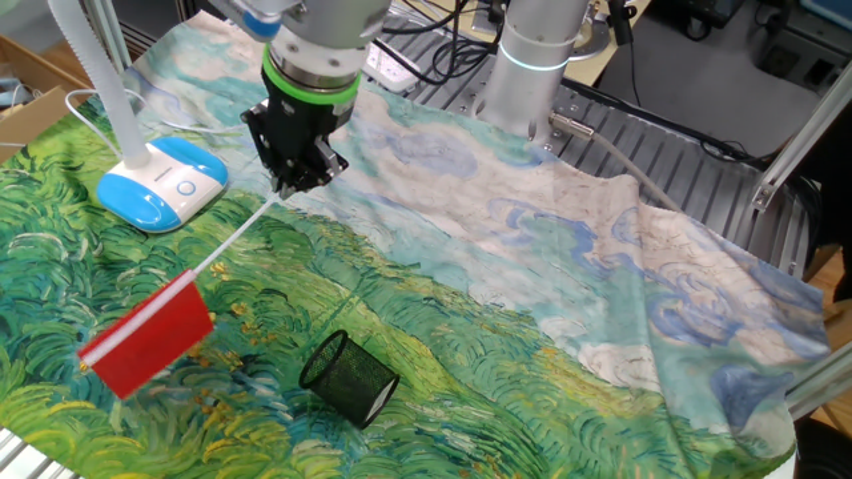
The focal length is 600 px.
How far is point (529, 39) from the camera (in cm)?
98.1
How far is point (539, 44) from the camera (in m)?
0.981
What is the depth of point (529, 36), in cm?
97.8
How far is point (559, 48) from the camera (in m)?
0.991
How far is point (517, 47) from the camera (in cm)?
100.5
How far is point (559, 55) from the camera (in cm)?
100.4
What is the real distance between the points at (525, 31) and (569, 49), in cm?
8.8
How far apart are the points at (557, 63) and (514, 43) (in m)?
0.080
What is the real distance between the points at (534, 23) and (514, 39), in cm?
5.1
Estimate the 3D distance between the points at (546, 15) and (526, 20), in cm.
3.5
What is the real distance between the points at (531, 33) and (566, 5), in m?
0.069
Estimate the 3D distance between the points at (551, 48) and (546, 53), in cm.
1.2
